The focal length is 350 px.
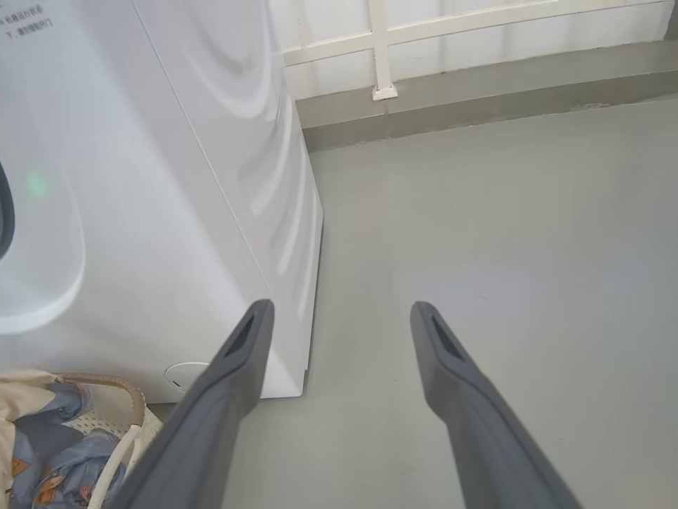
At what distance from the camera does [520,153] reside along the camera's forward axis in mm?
788

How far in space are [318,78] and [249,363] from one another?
106.0cm

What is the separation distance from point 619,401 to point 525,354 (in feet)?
0.346

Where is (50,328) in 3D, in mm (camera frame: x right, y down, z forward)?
(-303, 78, 353)

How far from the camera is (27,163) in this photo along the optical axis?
0.238 m

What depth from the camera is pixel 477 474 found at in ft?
0.204

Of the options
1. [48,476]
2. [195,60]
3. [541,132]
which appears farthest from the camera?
[541,132]

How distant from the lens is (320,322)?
55.5cm

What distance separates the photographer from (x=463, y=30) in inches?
33.41

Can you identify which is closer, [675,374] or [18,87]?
[18,87]

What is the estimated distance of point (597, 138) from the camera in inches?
30.58

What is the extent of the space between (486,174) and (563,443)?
54.2cm

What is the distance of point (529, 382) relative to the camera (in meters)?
0.430

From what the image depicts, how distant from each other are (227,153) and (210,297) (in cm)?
12.8

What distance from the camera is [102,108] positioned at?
19.2 centimetres

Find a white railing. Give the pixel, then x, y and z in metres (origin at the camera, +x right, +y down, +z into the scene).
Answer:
(382, 50), at (0.110, -0.520, 0.887)

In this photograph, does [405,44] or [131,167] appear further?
[405,44]

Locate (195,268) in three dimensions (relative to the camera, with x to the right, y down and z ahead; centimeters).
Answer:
(-11.8, 1.2, 28.3)
